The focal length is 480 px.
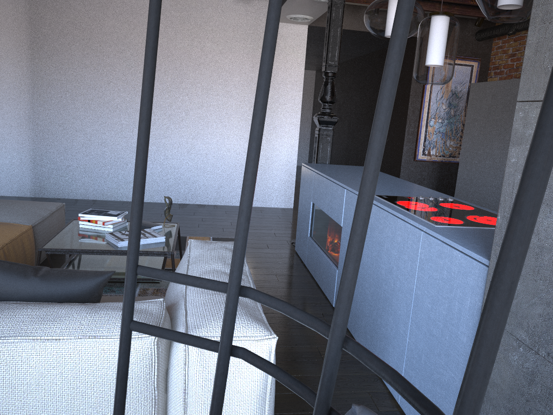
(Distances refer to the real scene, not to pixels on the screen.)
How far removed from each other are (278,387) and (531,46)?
173 cm

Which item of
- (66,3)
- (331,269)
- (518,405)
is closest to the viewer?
(518,405)

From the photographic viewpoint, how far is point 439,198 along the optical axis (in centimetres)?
275

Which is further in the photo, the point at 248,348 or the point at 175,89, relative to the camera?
the point at 175,89

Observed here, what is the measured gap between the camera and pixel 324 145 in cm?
458

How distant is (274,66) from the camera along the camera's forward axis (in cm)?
624

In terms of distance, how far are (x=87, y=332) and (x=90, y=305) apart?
143 millimetres

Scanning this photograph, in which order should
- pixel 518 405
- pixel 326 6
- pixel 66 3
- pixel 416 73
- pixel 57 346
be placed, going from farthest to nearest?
pixel 66 3, pixel 326 6, pixel 416 73, pixel 518 405, pixel 57 346

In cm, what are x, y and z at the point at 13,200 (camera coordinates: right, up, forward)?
(-219, 8, 400)

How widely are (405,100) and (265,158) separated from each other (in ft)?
7.03

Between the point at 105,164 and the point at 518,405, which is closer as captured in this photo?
the point at 518,405

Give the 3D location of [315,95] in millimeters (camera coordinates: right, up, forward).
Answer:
(984, 2881, 12035)

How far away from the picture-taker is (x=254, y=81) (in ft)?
20.5

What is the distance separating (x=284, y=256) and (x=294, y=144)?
8.24ft

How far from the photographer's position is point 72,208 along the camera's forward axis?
564cm

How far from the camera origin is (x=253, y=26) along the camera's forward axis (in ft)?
20.0

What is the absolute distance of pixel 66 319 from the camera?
132 cm

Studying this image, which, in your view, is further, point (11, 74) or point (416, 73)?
point (11, 74)

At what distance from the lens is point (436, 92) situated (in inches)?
259

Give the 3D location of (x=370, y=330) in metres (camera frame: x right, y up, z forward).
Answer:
(0.50, -0.64, 2.54)

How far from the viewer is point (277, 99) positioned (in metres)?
6.33

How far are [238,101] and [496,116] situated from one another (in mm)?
3110

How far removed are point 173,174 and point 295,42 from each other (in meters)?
2.34
